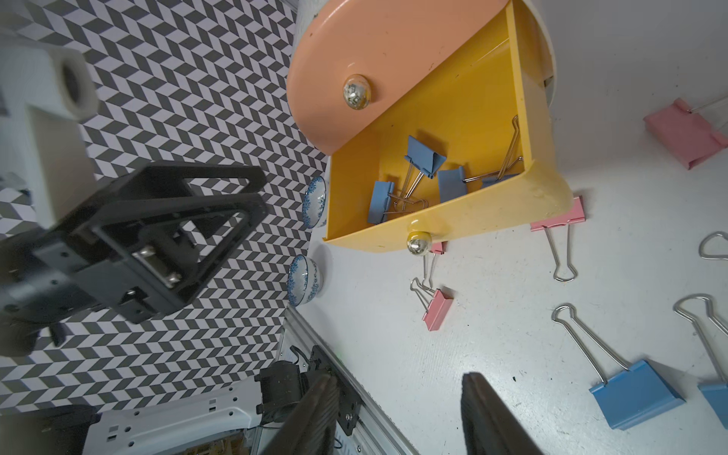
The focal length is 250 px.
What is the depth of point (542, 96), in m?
0.172
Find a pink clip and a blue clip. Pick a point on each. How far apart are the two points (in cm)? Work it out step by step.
Pink clip: at (441, 304), depth ≈ 33.3 cm
Blue clip: at (382, 187), depth ≈ 31.1 cm
Offset in the image plane ≈ 15.8 cm
Depth offset = 33.3 − 31.1 = 2.2 cm
Distance = √(offset in the image plane² + depth offset²) = √(15.8² + 2.2²) = 16.0 cm
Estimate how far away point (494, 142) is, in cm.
21.8
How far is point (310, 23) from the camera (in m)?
0.165
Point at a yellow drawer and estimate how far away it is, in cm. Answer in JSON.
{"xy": [456, 111], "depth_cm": 24.9}
